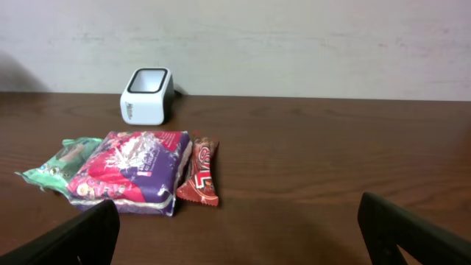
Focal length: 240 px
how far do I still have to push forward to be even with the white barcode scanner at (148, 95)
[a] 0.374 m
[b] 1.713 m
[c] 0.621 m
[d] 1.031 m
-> a
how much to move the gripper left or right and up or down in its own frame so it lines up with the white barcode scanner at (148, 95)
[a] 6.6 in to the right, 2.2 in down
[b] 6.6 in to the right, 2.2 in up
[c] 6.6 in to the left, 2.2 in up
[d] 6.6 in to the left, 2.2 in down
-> d
